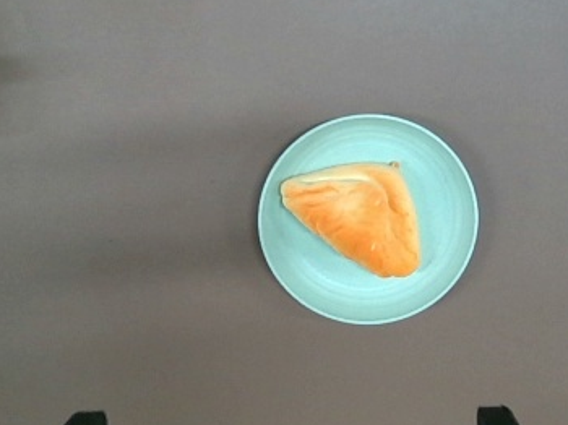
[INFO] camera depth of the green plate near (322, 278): 59.7 cm
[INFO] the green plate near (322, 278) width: 20.3 cm
